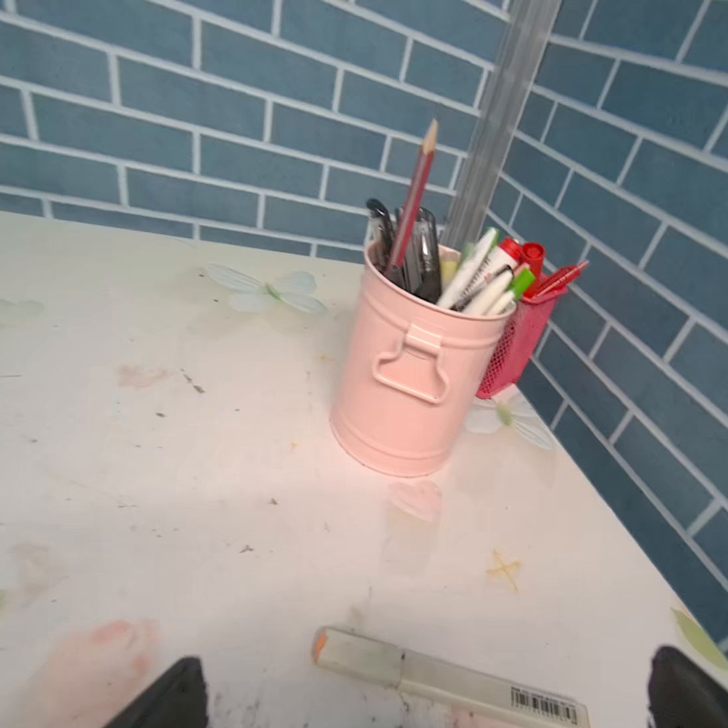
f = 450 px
Depth aside, aligning with the barcode at <544, 705> needs a move of 0.060 m to the right and 0.122 m down.
